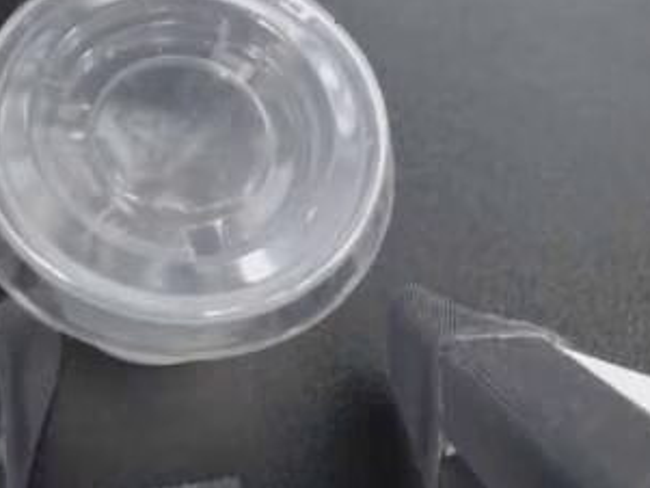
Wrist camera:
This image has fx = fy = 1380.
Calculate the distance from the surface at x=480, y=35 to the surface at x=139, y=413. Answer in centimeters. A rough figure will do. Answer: That's roughly 7cm.
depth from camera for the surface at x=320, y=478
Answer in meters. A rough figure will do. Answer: It's roughly 0.16m from the lens.
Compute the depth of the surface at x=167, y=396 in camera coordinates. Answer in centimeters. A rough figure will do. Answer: 16cm.
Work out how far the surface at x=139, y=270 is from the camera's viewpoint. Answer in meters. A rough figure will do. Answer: Maybe 0.13m.
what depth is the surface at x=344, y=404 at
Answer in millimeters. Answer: 163mm or so.
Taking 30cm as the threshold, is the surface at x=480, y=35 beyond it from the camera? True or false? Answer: False
